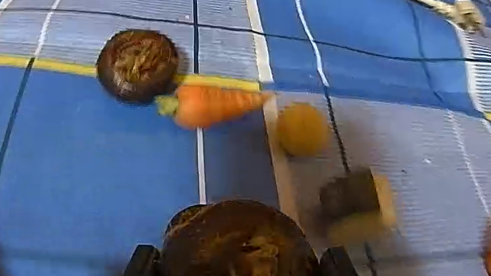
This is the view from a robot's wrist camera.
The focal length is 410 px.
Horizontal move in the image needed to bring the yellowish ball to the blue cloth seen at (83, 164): left.
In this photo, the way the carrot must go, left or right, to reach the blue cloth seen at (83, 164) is left.
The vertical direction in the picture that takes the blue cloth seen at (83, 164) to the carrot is up.
